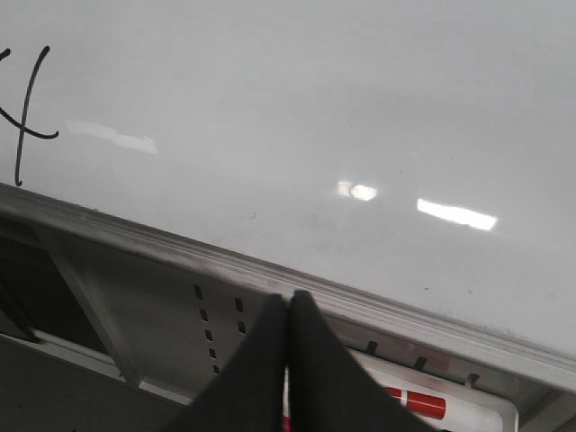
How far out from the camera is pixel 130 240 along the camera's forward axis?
0.274 m

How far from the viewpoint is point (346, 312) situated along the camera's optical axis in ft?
0.800

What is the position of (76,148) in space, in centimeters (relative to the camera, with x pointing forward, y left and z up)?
(28.4, 13.7, 3.7)

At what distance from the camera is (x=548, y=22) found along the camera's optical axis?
0.218 metres

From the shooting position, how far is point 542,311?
0.744ft

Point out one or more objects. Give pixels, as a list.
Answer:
- red band (423,404)

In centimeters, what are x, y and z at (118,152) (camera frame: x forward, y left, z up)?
(27.8, 10.9, 3.4)

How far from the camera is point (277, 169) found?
254mm

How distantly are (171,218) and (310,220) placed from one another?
8.7 cm

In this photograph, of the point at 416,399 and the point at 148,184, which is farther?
the point at 416,399

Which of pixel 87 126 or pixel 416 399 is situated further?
pixel 416 399

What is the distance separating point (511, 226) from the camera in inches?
8.95

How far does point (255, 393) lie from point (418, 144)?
0.626 feet

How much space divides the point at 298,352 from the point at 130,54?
242 millimetres

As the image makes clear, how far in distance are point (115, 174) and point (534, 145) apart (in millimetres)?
239

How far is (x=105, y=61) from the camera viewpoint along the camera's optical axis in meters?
0.275

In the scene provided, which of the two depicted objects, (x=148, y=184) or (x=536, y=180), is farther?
(x=148, y=184)

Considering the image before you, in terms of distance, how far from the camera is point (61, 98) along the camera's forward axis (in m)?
0.285
